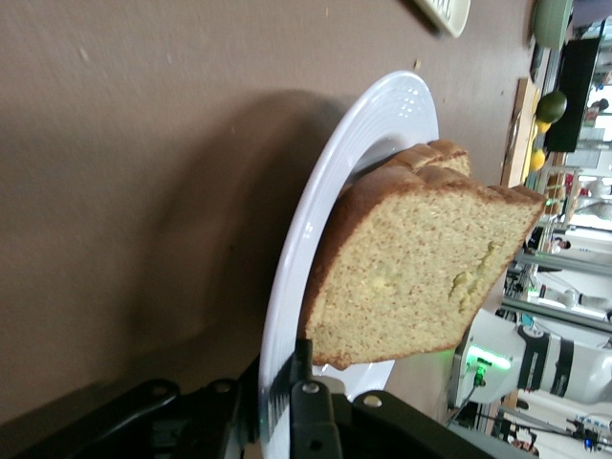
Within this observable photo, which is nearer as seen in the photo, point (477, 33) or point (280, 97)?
point (280, 97)

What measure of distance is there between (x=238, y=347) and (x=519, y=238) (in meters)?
0.165

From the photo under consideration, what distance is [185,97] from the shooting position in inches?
5.10

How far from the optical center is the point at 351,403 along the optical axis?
0.116 meters

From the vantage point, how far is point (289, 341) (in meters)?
0.136

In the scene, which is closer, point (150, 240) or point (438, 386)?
point (150, 240)

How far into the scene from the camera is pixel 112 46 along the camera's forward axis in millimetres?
107

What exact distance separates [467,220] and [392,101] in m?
0.068

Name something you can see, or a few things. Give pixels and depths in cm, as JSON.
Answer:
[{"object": "plate", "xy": [308, 222], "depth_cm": 12.6}]

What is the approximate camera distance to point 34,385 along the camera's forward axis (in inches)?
4.16

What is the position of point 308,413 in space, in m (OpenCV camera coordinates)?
(0.000, 0.050, 0.103)

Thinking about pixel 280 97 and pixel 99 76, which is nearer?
pixel 99 76

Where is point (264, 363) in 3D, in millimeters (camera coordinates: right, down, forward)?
(-15, 42, 121)

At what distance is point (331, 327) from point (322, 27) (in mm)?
149

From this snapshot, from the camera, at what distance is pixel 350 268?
0.160 meters

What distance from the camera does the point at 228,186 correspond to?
15.3cm

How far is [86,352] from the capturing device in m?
0.116

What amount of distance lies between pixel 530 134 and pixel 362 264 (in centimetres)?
97.8
